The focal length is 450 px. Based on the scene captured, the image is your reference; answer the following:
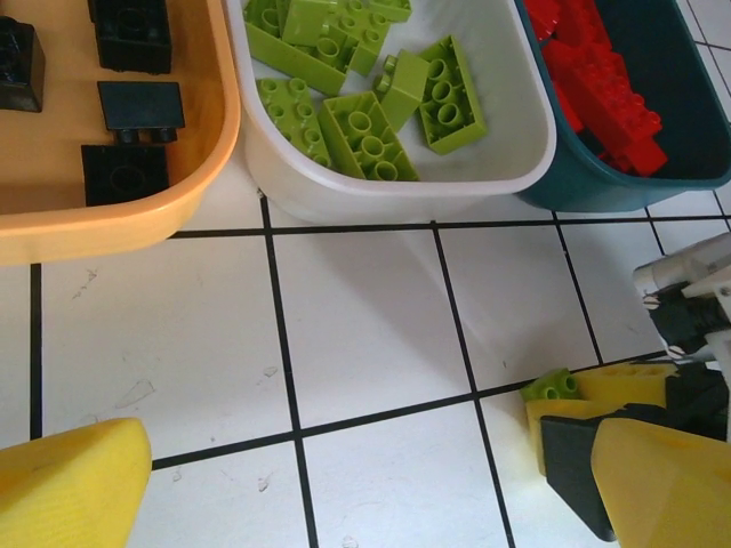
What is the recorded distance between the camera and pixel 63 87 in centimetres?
21.0

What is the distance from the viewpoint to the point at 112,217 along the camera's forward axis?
14.2cm

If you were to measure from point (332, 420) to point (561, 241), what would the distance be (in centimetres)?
20.0

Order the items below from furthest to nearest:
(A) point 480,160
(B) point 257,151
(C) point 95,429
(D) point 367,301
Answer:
(A) point 480,160 > (D) point 367,301 > (B) point 257,151 > (C) point 95,429

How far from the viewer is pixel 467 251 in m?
0.274

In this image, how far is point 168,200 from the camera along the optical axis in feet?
0.492

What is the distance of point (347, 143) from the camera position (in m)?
0.247

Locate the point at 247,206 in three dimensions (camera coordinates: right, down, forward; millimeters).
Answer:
(-59, -36, 231)

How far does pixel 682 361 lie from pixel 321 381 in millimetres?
150

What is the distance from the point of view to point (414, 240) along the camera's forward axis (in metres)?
0.262

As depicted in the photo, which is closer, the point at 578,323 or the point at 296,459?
the point at 296,459

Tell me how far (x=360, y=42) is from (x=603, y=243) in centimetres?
21.6

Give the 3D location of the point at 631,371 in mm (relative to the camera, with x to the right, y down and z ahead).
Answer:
(141, 50, 236)

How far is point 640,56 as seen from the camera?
352mm

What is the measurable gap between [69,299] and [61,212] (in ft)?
0.219

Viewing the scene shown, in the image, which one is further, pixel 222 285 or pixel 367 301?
pixel 367 301

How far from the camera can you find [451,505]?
0.222 m
